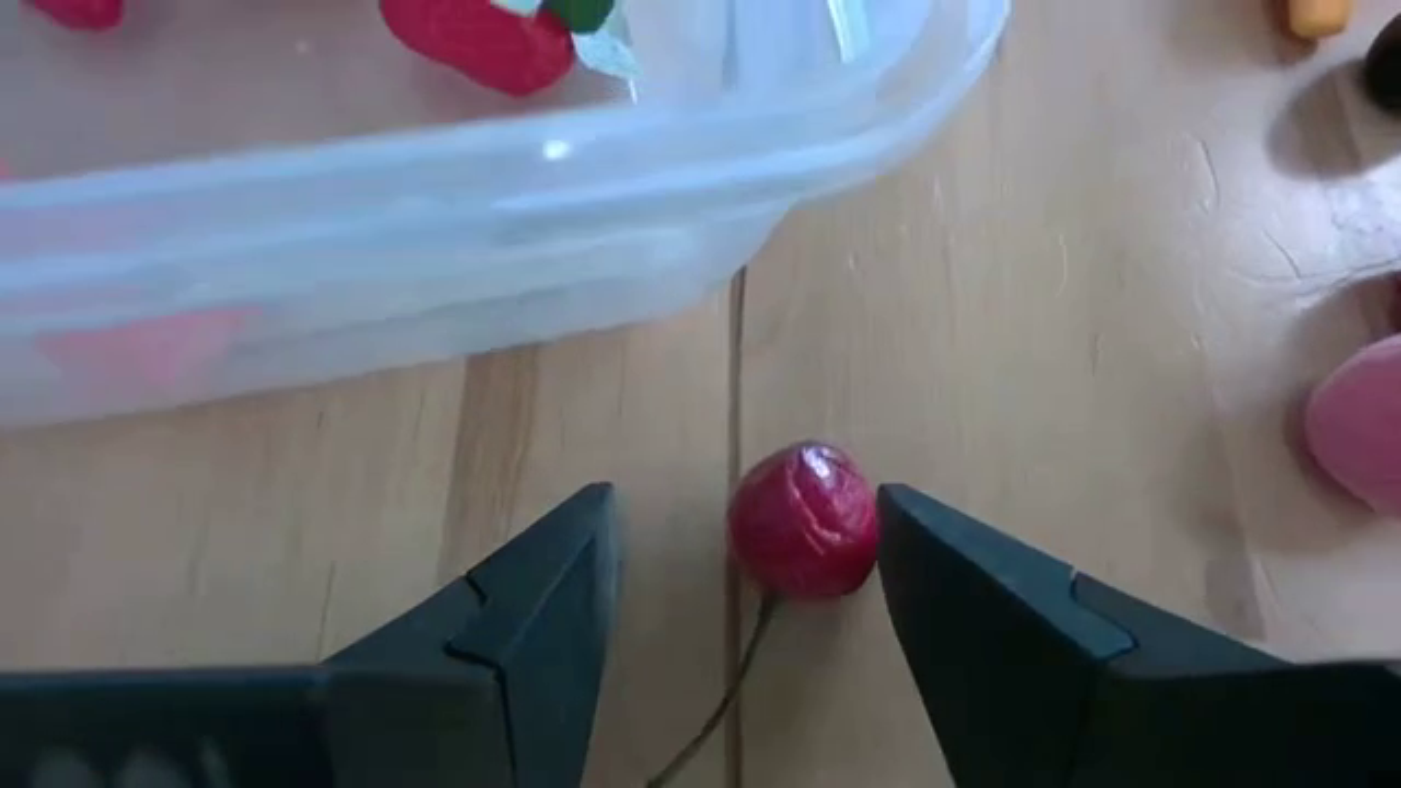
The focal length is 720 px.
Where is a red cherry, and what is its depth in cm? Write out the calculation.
Position in the image: (804, 522)
Edge pixels: (797, 445), (809, 598)
Span in pixels = √((809 - 797)² + (598 - 445)²) = 153 px
Actual span ≈ 2.1 cm
Depth = focal length × actual span / span in pixels = 720 × 2.1 / 153 = 9.9 cm
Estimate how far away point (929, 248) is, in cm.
13.1
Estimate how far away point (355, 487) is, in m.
0.11
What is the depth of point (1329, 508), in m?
0.12
